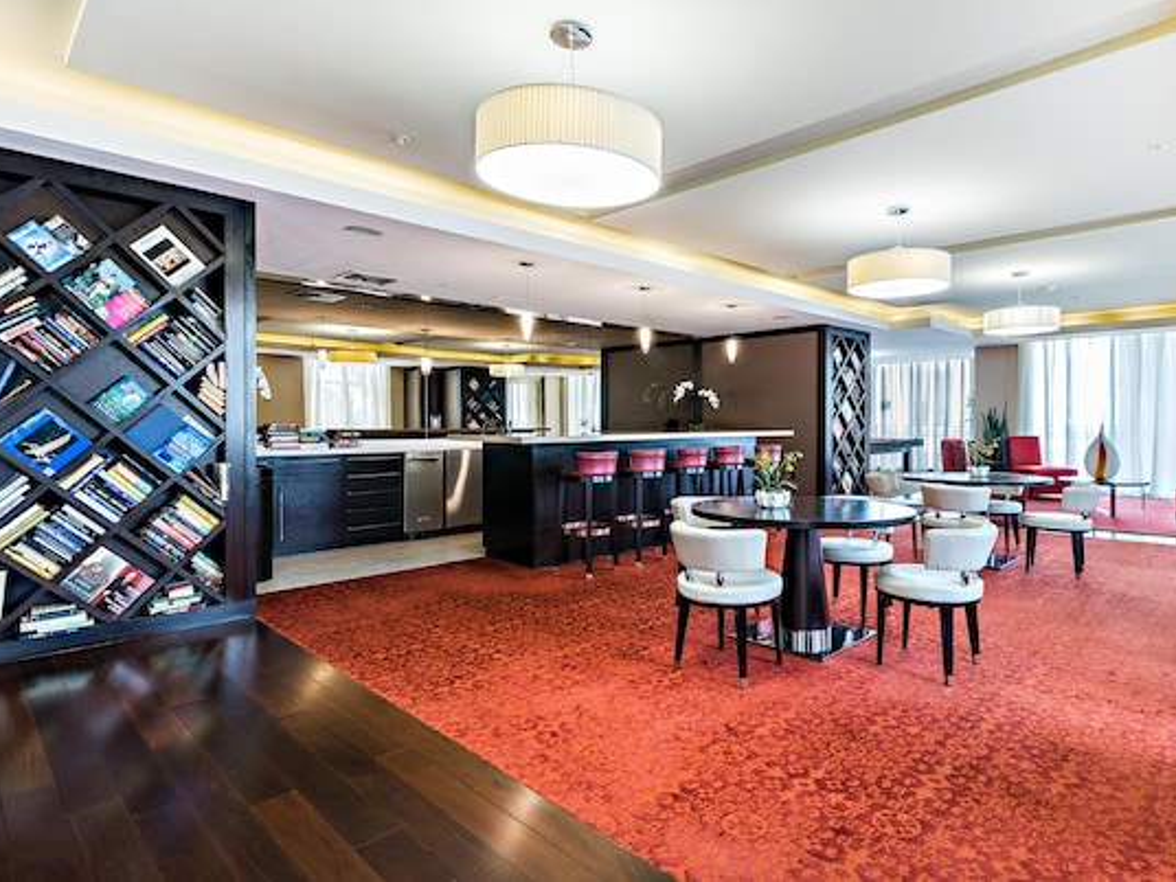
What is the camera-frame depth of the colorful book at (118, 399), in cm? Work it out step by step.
Edges: (101, 416), (140, 381)
True size across the view: about 27.2 cm
Size in pixels = sqrt((140 - 101)^2 + (416 - 381)^2) = 52 px
Focal length: about 690 px
Distance = focal length * true size / size in pixels = 690 * 27.2 / 52 = 360.9 cm
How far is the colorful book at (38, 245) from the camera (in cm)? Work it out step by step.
Edges: (15, 227), (66, 263)
True size across the view: about 30.7 cm
Size in pixels = sqrt((66 - 15)^2 + (263 - 227)^2) = 62 px
Distance = focal length * true size / size in pixels = 690 * 30.7 / 62 = 341.7 cm
